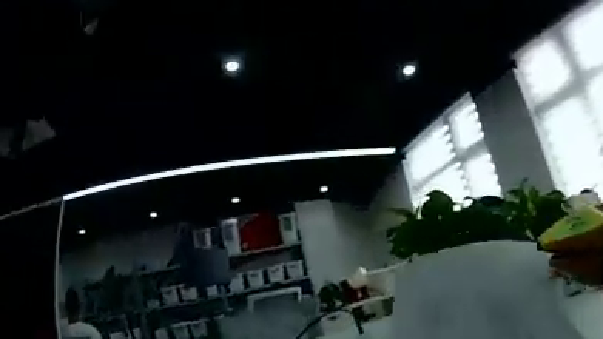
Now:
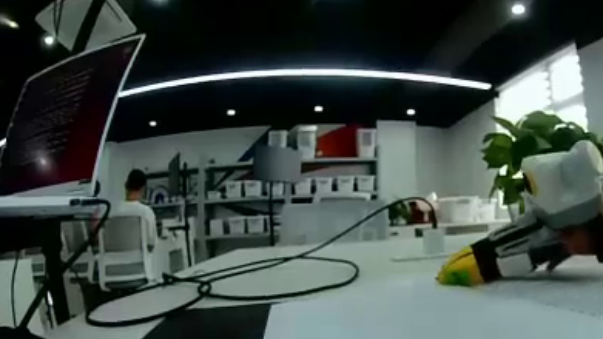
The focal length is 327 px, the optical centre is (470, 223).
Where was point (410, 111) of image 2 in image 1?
[324, 188]
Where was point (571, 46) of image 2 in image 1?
[466, 95]
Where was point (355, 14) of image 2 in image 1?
[256, 101]
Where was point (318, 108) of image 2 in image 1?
[235, 200]
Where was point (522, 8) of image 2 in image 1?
[412, 68]
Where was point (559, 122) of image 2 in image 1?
[453, 201]
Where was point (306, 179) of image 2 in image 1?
[237, 275]
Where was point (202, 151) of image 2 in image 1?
[133, 258]
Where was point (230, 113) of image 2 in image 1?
[153, 215]
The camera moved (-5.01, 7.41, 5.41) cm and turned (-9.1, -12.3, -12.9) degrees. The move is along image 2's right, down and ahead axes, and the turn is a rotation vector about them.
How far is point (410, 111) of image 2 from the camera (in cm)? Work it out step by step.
Same point in image 1: (324, 188)
Lens distortion: too large to triangulate
Depth by eye ≈ 528.3 cm
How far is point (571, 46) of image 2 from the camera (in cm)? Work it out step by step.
Same point in image 1: (466, 95)
Lens distortion: too large to triangulate
Depth by eye ≈ 308.5 cm
